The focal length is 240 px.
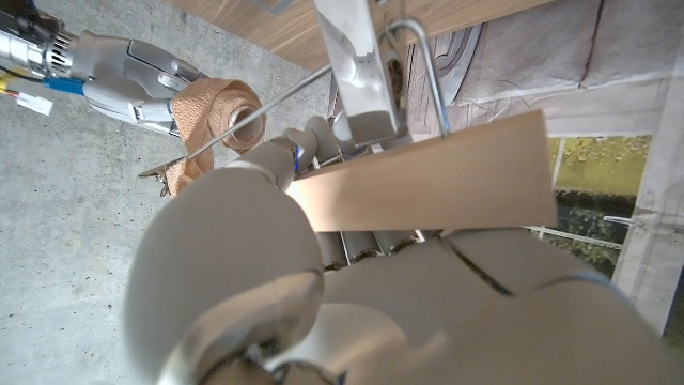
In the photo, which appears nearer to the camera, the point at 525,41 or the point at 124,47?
the point at 124,47

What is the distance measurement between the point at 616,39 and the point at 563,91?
0.067 m

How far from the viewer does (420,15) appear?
1.454ft

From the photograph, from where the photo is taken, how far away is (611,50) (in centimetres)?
30.8

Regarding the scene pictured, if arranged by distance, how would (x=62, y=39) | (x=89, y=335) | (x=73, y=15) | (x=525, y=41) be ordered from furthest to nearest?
1. (x=89, y=335)
2. (x=73, y=15)
3. (x=525, y=41)
4. (x=62, y=39)

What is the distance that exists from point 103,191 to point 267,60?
55.9 centimetres

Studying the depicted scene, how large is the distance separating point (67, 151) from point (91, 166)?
4.7 cm

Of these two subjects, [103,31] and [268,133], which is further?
[268,133]

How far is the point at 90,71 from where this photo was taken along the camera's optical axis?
24.6cm

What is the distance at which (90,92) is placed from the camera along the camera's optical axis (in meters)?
0.237

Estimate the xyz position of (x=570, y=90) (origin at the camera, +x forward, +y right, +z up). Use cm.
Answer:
(33.6, 33.0, 14.0)

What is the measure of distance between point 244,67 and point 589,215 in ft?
2.729

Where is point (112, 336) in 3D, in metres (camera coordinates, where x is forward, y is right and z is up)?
(0.670, -0.630, -0.357)

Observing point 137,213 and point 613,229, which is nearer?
point 613,229

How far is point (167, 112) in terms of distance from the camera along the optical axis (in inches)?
9.05

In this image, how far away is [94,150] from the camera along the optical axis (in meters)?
0.572

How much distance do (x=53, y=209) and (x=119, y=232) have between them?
0.127m

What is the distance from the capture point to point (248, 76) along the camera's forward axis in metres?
0.738

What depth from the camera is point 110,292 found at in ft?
2.116

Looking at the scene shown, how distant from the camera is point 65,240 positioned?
571 mm

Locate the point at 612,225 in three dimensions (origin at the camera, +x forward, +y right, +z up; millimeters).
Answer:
(288, 335, -30)

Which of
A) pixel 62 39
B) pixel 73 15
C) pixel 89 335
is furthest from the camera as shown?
pixel 89 335

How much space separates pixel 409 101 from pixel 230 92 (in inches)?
18.33
